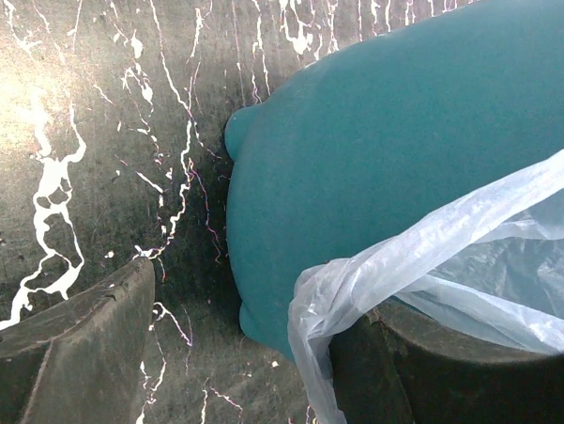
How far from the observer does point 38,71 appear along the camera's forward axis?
0.521 feet

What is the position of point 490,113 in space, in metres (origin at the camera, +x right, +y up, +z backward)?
(0.064, 0.030, -0.132)

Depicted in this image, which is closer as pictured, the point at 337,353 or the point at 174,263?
the point at 337,353

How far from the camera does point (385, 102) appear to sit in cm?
15.7

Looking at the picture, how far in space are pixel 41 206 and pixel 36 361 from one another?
0.399ft

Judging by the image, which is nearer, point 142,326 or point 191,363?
point 142,326

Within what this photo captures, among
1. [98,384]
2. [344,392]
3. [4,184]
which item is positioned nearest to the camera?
[98,384]

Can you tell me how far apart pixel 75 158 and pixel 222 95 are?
0.097 meters

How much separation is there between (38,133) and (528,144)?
0.177 metres

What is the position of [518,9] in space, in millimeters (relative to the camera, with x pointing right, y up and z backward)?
(76, 65, -140)

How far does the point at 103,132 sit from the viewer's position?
0.182 metres

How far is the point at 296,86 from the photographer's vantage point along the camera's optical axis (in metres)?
0.206

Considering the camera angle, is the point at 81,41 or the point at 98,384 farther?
the point at 81,41

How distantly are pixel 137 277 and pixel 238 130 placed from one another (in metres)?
0.131

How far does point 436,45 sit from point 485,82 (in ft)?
0.093

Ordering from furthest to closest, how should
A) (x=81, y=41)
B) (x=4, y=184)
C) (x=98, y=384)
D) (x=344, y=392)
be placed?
(x=81, y=41)
(x=4, y=184)
(x=344, y=392)
(x=98, y=384)

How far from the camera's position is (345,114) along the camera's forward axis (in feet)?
0.554

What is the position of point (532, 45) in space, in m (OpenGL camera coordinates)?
(0.075, 0.050, -0.130)

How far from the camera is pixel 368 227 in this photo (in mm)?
155

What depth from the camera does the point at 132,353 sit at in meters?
0.116

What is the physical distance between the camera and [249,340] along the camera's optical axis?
26.3 centimetres

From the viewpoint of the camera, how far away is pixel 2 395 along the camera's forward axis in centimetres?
5.1

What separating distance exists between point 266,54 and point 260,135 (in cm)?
8.7
